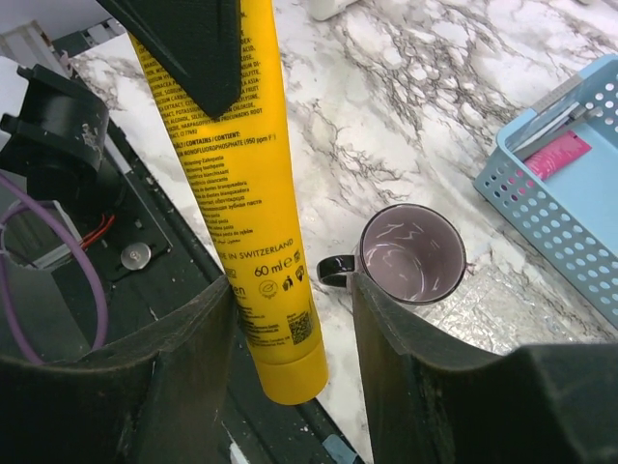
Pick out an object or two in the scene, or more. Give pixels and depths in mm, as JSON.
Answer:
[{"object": "tube", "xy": [241, 193], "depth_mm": 115}]

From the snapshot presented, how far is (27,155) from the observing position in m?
0.28

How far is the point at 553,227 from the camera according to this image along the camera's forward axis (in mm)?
373

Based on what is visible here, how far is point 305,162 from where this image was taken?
44.6 centimetres

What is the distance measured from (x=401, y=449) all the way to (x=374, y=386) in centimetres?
2.4

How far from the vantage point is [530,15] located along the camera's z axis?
56.1 cm

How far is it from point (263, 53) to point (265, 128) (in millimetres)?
20

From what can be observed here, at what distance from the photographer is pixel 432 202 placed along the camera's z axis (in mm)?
435

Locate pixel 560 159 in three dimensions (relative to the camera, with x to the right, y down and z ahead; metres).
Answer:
(0.291, -0.088, 0.439)

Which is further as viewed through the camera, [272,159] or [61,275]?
[61,275]

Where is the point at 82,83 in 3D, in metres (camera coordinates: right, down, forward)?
(-0.292, -0.192, 0.476)

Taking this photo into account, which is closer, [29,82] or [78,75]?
[29,82]

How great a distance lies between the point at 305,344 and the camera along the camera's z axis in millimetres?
140

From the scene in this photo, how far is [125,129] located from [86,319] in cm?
22.7

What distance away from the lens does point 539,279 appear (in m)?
0.41

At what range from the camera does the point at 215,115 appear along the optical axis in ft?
0.35

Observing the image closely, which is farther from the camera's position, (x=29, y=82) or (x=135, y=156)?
(x=135, y=156)

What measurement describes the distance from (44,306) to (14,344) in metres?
0.04
